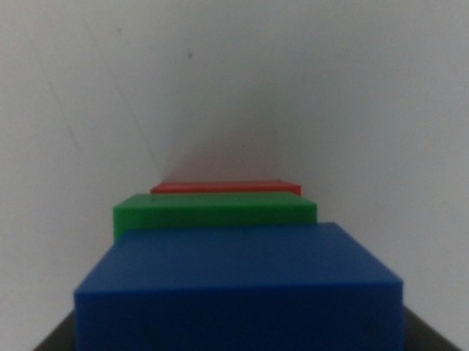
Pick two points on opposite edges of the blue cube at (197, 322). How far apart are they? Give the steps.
Real span ≈ 5.4 cm
Edge pixels: (76, 322), (402, 322)
Span in the image = 402 - 76 = 326 px
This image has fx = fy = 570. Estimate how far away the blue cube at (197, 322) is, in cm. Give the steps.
Depth = focal length * real span / span in the image = 570 * 5.4 / 326 = 9.4 cm
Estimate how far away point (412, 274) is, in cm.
24.0
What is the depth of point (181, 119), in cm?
23.3
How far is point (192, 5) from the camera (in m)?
0.230
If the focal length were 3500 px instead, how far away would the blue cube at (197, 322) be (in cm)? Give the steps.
Depth = focal length * real span / span in the image = 3500 * 5.4 / 326 = 58.0 cm
